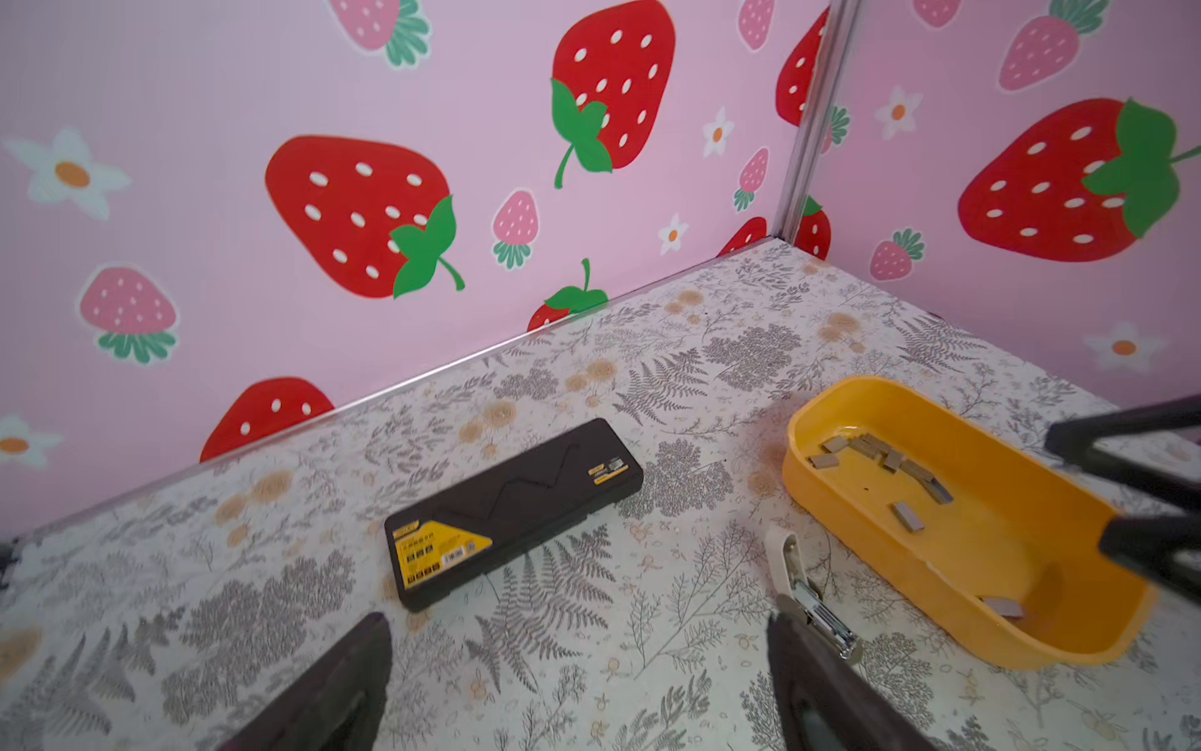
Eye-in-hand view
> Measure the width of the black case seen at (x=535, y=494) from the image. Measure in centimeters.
8.8 centimeters.
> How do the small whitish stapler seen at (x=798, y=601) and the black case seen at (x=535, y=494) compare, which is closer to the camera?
The small whitish stapler.
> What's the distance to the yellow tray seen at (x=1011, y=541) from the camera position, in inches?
15.1 inches.
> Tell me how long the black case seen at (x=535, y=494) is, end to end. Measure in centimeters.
24.3 centimeters.
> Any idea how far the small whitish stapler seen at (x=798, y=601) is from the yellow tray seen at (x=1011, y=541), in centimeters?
22.5 centimeters.
